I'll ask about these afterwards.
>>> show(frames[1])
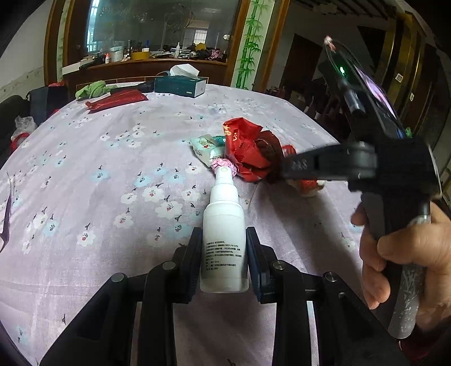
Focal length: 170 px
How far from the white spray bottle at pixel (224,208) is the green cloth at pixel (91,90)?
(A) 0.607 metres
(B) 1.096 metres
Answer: (A)
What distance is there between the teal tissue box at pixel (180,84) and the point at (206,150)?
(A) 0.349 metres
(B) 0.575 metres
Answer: (A)
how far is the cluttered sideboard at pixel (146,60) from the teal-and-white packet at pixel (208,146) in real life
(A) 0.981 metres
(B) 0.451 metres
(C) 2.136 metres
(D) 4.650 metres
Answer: (A)
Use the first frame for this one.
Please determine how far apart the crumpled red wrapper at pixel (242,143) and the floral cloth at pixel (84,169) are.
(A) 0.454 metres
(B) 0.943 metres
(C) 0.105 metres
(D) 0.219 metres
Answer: (D)
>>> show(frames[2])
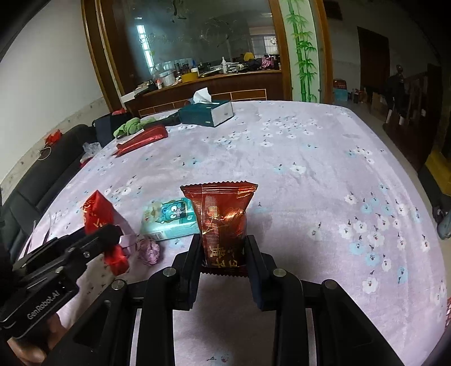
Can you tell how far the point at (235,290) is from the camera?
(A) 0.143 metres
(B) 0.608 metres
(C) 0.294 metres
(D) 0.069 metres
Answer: (A)
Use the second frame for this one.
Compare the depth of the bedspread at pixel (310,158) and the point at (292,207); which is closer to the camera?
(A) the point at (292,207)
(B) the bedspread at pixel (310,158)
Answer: (A)
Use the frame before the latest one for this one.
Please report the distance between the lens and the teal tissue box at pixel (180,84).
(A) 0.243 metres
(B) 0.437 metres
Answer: (B)
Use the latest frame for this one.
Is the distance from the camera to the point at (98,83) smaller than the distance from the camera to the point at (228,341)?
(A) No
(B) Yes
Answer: (A)
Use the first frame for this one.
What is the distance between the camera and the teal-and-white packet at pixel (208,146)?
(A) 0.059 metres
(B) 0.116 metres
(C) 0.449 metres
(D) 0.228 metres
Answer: (D)
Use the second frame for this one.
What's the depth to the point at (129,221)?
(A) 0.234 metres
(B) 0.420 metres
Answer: (A)
